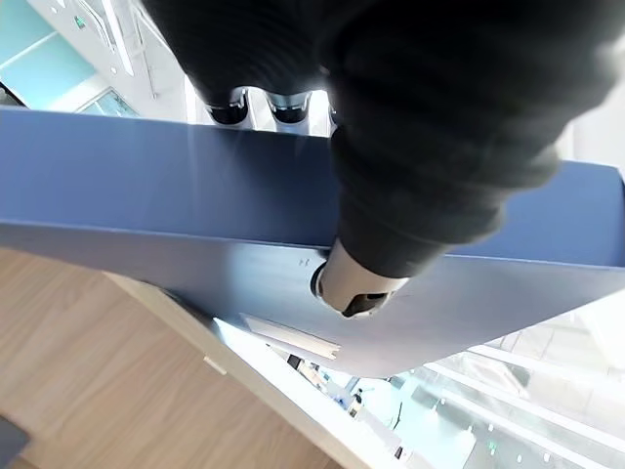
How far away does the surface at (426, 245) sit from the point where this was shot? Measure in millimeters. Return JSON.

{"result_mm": 72}

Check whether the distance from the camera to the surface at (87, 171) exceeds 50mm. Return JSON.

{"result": true}

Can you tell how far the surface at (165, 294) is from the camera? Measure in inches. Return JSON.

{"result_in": 7.8}

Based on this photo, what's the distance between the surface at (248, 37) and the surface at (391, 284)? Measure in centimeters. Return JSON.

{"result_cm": 7.0}

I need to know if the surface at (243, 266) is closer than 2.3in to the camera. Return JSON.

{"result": false}

